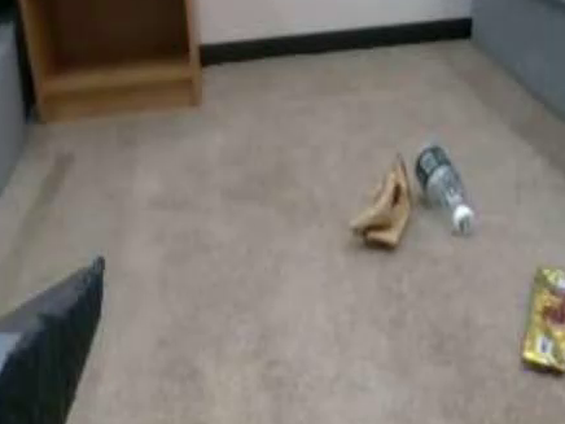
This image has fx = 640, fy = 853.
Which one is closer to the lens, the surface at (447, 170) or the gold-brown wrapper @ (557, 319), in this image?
the gold-brown wrapper @ (557, 319)

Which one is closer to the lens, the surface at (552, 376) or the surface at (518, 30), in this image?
the surface at (552, 376)

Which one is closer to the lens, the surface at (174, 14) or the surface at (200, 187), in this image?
the surface at (200, 187)

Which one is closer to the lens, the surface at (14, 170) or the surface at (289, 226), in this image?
the surface at (289, 226)

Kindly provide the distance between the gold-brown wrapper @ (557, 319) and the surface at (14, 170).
approximately 109.3 cm

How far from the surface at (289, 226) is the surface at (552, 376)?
approximately 47.9 cm

